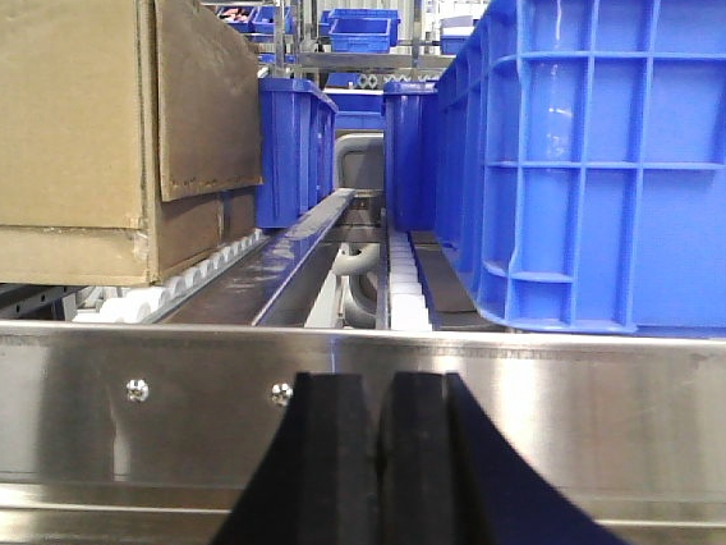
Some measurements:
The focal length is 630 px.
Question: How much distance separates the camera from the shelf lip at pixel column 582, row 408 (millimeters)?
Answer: 264

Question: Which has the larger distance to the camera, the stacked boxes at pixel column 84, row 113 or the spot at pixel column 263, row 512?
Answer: stacked boxes at pixel column 84, row 113

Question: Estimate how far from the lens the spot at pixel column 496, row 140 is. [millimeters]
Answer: 315

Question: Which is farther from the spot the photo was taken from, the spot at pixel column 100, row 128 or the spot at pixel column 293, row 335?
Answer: spot at pixel column 100, row 128

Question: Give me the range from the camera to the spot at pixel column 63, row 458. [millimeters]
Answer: 268

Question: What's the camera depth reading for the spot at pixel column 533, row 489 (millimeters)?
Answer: 79

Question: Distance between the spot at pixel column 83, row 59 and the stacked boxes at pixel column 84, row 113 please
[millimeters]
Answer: 32

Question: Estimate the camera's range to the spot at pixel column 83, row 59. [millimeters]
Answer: 392

